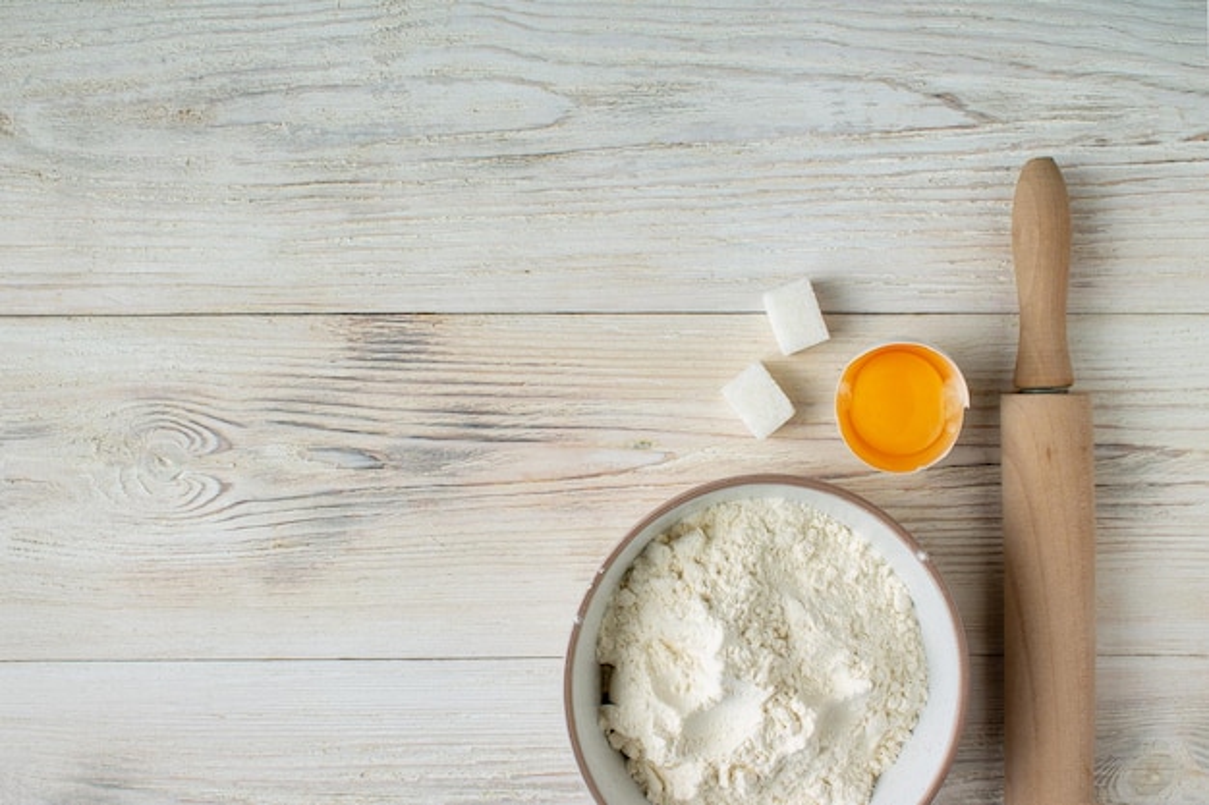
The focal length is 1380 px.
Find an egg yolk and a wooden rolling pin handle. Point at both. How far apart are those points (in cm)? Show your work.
Egg yolk: at (899, 404), depth ≈ 46.7 cm
Wooden rolling pin handle: at (1041, 275), depth ≈ 45.5 cm
Gap in the image plane ≈ 6.2 cm
Depth gap = 46.7 − 45.5 = 1.2 cm
Total distance = √(gap in the image plane² + depth gap²) = √(6.2² + 1.2²) = 6.3 cm
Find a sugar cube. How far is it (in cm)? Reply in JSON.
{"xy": [758, 400], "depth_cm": 46.6}
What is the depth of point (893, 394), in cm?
46.7
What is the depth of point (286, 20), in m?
0.479
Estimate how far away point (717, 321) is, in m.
0.476
